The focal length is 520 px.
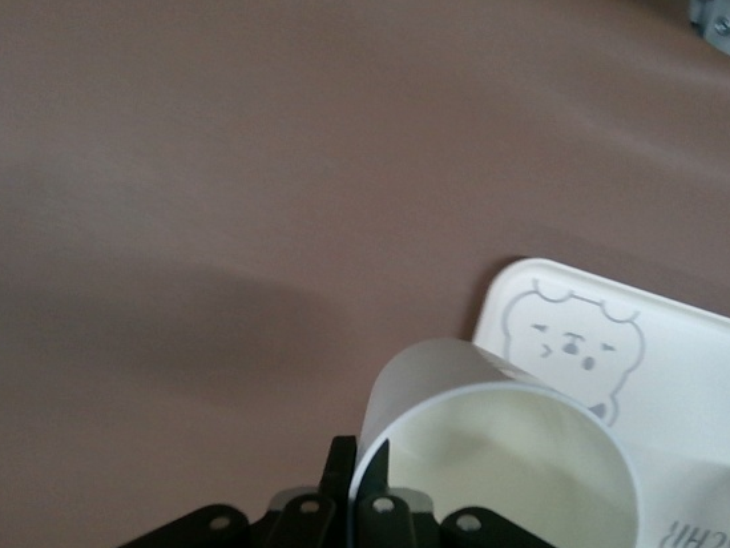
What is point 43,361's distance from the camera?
0.326 m

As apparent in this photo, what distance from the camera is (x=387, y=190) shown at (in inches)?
13.15

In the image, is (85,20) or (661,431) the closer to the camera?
(85,20)

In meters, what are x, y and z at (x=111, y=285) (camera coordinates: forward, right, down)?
(0.327, -0.157, 0.007)

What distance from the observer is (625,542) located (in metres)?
0.134

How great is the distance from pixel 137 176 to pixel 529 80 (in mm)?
258

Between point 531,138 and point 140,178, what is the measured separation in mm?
251

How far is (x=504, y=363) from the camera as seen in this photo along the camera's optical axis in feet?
0.672

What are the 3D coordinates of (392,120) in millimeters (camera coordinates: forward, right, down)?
(333, 18, -98)

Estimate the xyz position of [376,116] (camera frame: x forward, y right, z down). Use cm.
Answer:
(33.3, 0.8, -10.1)

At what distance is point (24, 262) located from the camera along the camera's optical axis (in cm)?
32.4

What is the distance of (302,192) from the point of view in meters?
0.331

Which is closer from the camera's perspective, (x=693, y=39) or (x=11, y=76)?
(x=11, y=76)

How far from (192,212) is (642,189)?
29.8 centimetres

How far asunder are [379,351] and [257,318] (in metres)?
0.081

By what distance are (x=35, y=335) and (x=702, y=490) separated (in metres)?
0.460

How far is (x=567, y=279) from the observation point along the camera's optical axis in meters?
0.337

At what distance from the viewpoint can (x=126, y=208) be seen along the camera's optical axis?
326 millimetres

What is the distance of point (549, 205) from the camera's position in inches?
13.37

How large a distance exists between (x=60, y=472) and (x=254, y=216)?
20.3 cm

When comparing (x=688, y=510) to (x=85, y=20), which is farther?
(x=688, y=510)
